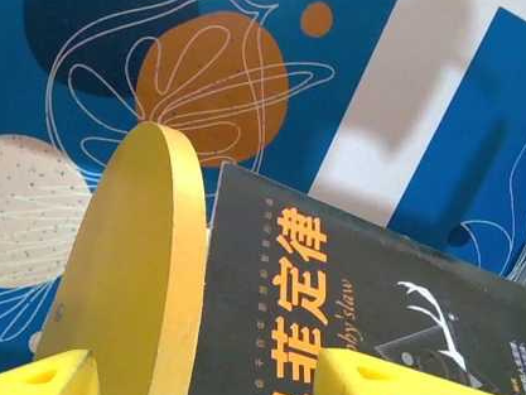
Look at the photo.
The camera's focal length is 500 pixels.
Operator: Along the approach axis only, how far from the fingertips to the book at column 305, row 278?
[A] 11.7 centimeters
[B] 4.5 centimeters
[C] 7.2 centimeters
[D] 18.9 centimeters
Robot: A
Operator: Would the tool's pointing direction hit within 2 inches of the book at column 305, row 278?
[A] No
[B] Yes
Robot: A
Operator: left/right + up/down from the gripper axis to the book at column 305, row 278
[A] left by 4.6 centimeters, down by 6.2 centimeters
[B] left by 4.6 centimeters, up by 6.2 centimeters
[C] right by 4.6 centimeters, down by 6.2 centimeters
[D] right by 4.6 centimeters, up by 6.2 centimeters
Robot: C
